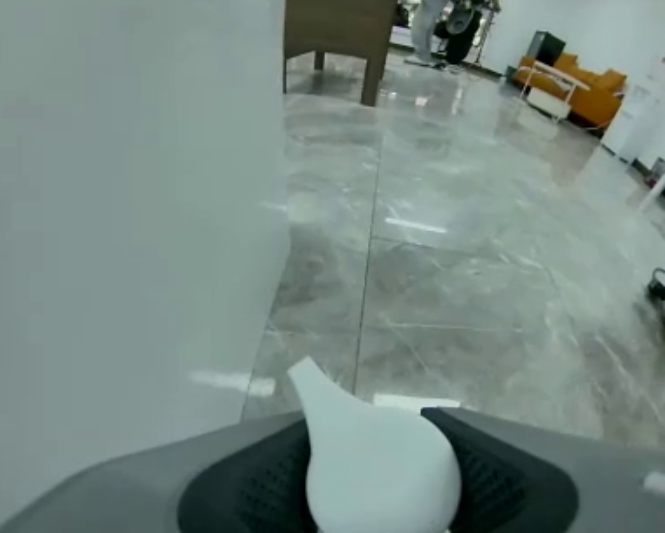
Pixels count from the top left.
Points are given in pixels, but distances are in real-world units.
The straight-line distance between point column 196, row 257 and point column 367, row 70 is 45 in.
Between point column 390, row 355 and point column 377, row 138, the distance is 29 in.
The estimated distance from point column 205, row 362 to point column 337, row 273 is 10 in.
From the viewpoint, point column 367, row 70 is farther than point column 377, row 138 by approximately 5 in.
